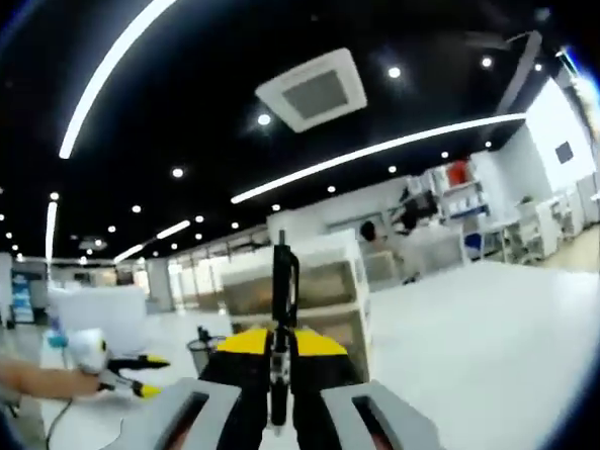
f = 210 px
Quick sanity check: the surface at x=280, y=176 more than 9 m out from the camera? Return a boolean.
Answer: False
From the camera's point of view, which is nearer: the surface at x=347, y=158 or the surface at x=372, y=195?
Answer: surface at x=347, y=158
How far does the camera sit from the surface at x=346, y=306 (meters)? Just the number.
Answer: 0.27
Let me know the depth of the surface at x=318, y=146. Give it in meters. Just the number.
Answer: 3.14
